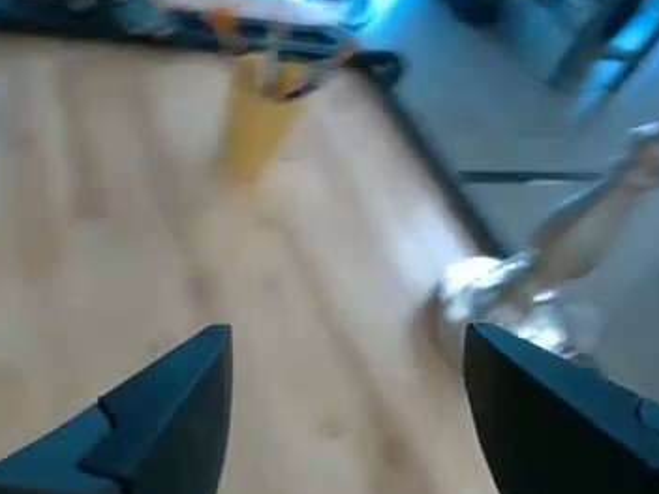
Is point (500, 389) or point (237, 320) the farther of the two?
point (237, 320)

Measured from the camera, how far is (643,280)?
238.7cm

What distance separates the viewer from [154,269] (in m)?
0.515

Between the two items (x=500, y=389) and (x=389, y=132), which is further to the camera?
(x=389, y=132)

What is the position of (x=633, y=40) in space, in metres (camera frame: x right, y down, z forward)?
(1.686, -1.147, 3.459)

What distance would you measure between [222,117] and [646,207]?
263.2 centimetres

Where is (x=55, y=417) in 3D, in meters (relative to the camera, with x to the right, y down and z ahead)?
(-0.184, 0.115, 0.401)

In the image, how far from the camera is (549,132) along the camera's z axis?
298.2 cm

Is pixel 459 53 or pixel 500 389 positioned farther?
pixel 459 53

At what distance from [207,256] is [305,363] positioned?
0.131 meters

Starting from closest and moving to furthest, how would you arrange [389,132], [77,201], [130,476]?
[130,476] → [77,201] → [389,132]

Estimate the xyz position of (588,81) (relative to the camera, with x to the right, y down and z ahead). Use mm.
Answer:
(1477, -945, 3557)

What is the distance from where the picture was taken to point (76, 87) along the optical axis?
0.637 metres

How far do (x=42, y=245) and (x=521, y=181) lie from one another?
2338 millimetres

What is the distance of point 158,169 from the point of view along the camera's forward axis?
60.0 cm

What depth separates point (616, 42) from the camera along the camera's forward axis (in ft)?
11.205

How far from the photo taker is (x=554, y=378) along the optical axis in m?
0.083

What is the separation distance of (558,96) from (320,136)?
2.950 meters

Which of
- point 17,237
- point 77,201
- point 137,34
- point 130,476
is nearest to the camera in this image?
point 130,476

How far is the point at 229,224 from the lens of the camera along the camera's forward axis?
585 millimetres

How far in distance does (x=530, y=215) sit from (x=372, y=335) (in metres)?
2.010

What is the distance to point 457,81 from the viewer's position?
302.5 cm

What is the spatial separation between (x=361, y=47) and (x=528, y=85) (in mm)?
2673
